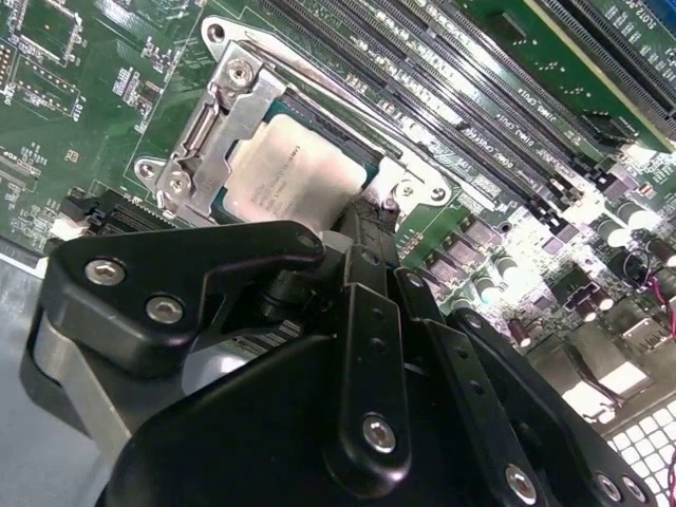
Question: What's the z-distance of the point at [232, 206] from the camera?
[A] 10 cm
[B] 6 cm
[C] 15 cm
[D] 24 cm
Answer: [C]

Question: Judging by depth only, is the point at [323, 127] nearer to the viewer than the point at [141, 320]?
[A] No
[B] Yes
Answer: [A]

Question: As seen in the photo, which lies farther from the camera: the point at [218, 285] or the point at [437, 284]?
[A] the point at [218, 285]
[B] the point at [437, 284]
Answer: [B]

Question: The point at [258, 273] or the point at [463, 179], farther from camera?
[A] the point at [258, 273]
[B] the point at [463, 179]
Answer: [B]

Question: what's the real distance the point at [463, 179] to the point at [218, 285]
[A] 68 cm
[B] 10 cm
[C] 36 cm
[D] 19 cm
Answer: [B]

